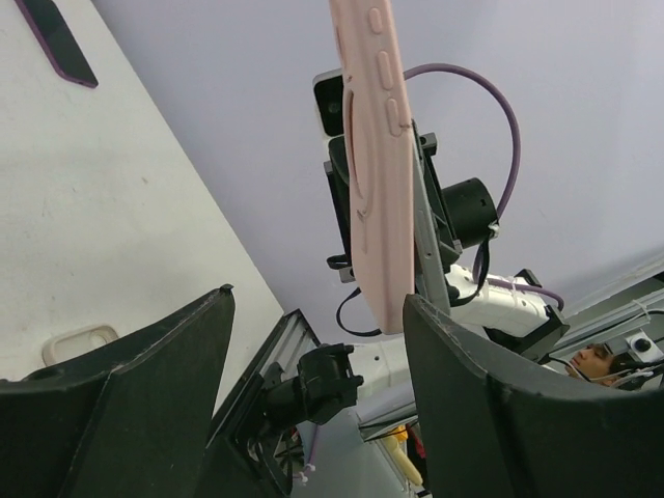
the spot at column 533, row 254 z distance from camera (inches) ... 33.3
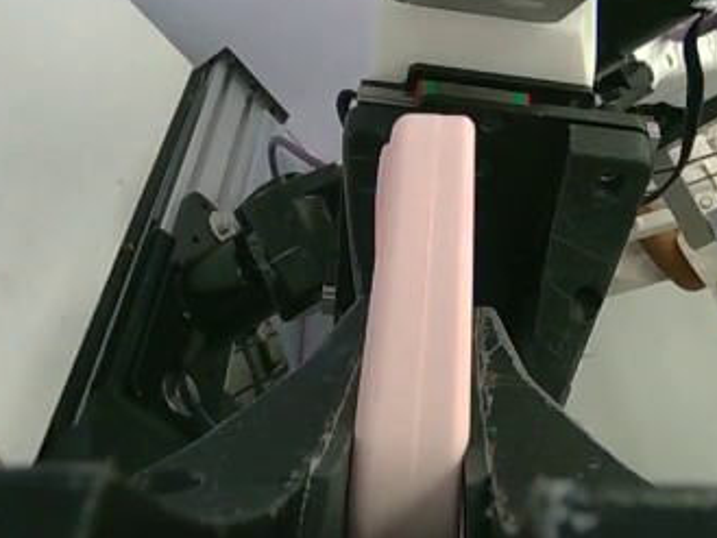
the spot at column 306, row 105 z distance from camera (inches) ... 34.2
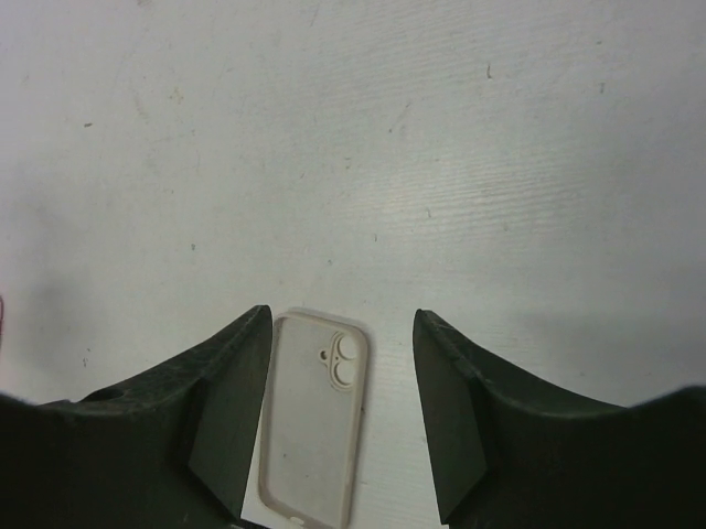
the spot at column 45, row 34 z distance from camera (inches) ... 17.5
